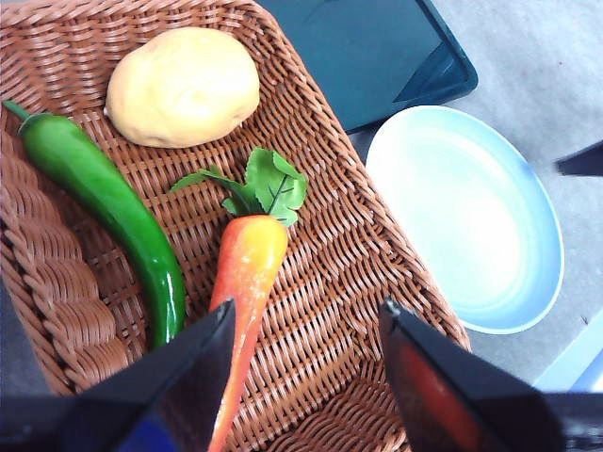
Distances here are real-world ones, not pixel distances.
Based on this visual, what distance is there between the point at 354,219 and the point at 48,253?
0.549ft

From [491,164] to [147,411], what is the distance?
16.20 inches

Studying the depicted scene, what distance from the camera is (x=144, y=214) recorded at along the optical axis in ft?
0.746

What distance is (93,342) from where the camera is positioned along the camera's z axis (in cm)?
18.9

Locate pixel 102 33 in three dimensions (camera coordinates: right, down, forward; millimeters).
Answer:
(-120, -112, 250)

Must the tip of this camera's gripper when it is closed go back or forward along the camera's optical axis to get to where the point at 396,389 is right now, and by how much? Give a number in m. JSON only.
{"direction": "back", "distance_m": 0.052}

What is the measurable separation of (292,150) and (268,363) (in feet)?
0.703

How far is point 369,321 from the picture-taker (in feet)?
0.912

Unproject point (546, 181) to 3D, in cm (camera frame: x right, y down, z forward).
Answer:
(24.6, -4.7, 44.5)

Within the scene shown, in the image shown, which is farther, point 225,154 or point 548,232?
point 548,232

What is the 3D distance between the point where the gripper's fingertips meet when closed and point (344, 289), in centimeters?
15.3

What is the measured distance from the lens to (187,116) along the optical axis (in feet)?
0.783

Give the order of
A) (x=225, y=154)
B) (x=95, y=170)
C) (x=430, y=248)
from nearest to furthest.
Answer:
(x=95, y=170) → (x=225, y=154) → (x=430, y=248)

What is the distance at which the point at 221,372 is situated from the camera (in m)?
0.105

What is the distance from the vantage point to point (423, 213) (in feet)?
1.184

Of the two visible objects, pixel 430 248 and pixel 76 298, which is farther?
pixel 430 248

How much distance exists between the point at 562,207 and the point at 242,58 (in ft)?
1.183

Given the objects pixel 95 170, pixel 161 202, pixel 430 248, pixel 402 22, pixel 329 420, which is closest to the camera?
pixel 329 420

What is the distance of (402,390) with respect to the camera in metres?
0.081

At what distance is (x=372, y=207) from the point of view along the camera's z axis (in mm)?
264

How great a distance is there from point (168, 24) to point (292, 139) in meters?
0.104

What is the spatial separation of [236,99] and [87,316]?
142mm

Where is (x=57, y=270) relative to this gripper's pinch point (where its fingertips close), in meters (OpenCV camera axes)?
(-0.114, -0.007, 0.063)

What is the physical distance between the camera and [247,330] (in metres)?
0.226

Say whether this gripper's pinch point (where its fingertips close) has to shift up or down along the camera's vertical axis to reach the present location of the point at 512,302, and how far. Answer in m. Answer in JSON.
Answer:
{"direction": "down", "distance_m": 0.036}

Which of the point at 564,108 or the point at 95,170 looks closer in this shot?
the point at 95,170

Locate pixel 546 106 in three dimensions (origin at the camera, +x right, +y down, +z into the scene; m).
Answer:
(0.275, -0.139, 0.498)
